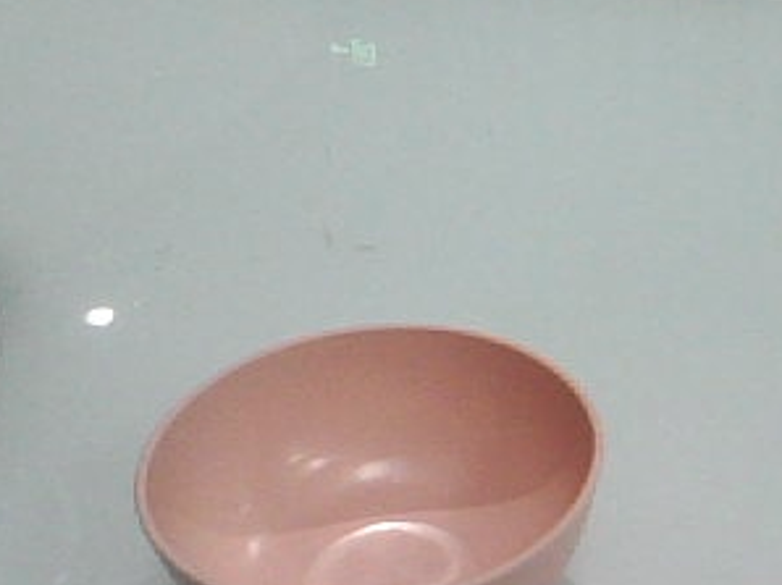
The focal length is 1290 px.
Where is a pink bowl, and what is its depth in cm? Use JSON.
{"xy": [368, 489], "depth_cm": 43.6}
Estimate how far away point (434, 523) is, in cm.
43.1
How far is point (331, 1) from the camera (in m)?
0.887
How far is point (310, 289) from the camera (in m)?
0.574
